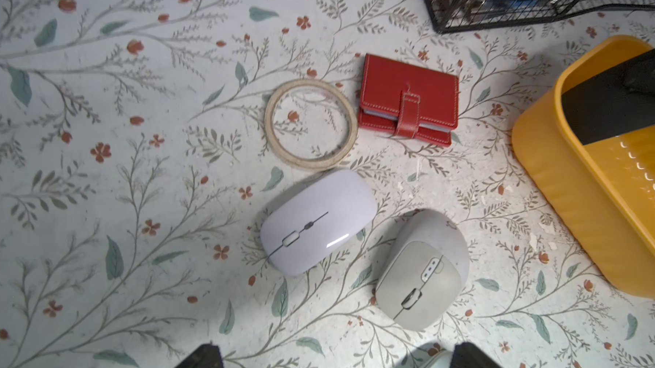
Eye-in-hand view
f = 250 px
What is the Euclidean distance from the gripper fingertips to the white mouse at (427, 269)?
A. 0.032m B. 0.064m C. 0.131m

C. 0.131m

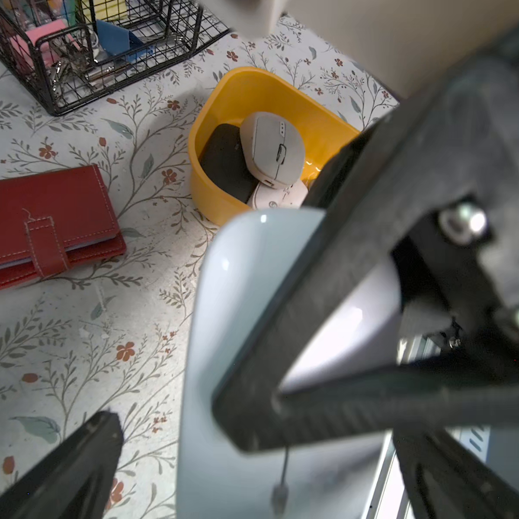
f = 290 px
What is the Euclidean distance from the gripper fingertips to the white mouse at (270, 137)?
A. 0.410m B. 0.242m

B. 0.242m

